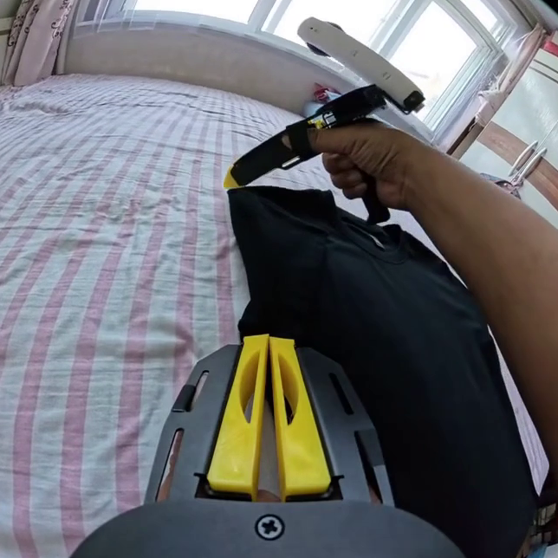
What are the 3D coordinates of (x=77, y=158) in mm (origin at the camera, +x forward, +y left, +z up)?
(345, 366, 256)

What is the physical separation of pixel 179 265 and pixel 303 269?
0.157 meters

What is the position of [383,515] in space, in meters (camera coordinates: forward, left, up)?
(0.036, -0.027, -0.053)

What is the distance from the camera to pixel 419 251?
24.14 inches

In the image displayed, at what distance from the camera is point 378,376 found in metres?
0.266

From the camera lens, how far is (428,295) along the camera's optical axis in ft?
1.580

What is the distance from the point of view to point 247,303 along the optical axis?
0.883 feet

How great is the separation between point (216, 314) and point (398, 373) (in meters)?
0.242

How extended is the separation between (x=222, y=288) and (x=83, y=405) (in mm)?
182

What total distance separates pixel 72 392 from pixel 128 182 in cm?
34.1

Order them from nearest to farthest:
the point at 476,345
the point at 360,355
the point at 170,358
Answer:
1. the point at 170,358
2. the point at 360,355
3. the point at 476,345

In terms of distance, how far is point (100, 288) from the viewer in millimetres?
204

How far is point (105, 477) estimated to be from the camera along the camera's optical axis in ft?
0.328

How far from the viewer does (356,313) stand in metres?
0.327

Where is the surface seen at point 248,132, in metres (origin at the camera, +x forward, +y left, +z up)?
(0.770, 0.094, 0.507)

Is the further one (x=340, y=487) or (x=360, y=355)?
(x=360, y=355)

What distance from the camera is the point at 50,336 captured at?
0.148 m

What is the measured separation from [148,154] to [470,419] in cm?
77.6

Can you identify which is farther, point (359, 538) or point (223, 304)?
point (223, 304)

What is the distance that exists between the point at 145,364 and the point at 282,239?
0.801 ft

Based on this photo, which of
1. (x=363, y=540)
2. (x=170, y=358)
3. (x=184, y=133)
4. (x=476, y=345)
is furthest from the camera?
(x=184, y=133)

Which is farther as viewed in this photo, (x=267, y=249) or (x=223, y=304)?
(x=267, y=249)

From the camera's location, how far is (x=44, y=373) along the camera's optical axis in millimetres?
126
